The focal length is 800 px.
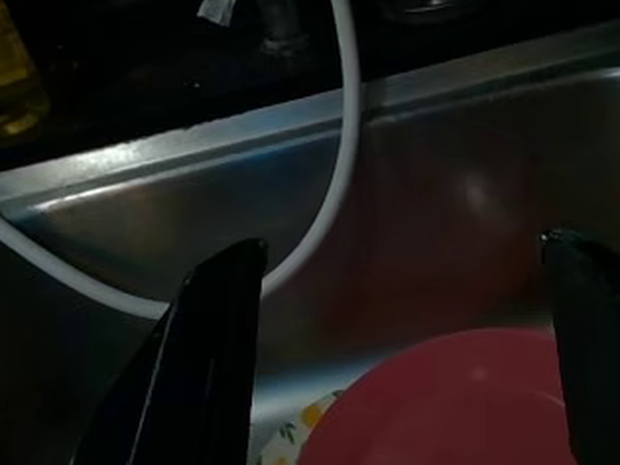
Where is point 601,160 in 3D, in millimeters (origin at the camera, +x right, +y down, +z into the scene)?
(178, -44, 479)

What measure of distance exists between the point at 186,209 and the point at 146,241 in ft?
0.109

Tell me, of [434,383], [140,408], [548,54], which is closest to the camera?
[140,408]

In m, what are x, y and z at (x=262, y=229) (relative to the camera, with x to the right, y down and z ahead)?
(-0.030, -0.003, 0.505)

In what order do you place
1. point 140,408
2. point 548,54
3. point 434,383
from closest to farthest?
point 140,408, point 548,54, point 434,383

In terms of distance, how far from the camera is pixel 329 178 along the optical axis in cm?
49.0

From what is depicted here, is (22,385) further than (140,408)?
Yes

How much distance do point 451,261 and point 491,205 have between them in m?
0.047

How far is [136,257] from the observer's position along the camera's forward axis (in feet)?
1.675

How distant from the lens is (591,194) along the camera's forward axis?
1.618 feet

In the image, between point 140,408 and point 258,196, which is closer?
point 140,408

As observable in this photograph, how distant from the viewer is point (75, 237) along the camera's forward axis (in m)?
0.502

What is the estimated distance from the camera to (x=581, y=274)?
0.323 ft

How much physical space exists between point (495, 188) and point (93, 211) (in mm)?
249

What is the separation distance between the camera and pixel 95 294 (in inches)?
19.19

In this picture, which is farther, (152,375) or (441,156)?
(441,156)

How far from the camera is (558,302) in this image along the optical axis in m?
0.109

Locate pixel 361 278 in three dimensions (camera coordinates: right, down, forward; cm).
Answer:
(3.3, 2.9, 52.6)

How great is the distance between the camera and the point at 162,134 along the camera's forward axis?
0.494 metres

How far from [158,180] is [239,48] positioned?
0.111 meters

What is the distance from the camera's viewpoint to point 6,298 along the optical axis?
19.55 inches

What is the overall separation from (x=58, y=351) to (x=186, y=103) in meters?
0.177

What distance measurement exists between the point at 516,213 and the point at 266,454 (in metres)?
0.224
